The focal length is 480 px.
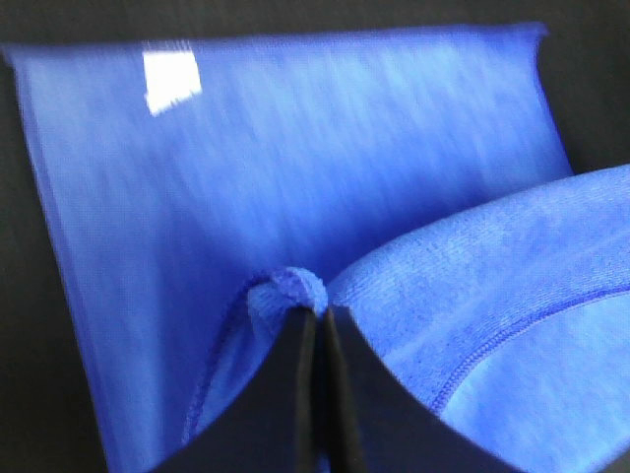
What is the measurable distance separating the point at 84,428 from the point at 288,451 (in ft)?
0.53

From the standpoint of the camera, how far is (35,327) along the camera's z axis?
0.19 metres

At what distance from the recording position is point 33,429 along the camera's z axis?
185 mm

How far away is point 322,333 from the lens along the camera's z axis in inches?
4.11

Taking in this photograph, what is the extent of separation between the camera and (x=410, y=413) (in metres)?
0.07

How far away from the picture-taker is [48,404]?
0.616 ft

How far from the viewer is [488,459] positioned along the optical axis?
0.06 metres

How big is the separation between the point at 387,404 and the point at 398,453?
14mm

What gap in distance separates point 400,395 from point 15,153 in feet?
0.63

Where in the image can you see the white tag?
[172,79]

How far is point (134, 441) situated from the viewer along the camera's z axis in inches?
7.45

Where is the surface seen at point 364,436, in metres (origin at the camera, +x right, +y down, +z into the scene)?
(0.007, 0.030, 0.067)

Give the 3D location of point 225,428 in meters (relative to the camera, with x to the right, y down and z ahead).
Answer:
(-0.012, 0.030, 0.070)

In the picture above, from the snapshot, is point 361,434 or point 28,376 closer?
point 361,434

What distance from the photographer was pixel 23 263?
195mm

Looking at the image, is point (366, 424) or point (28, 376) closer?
point (366, 424)
